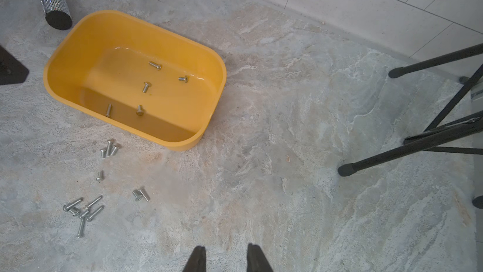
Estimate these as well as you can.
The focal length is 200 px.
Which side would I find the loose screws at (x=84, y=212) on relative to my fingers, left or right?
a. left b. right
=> a
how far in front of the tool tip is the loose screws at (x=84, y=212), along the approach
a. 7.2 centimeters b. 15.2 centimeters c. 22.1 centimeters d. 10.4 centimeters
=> b
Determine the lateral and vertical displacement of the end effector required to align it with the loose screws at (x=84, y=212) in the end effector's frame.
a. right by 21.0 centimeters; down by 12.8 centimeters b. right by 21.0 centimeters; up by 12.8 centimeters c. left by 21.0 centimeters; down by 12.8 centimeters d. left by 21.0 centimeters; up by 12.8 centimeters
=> c
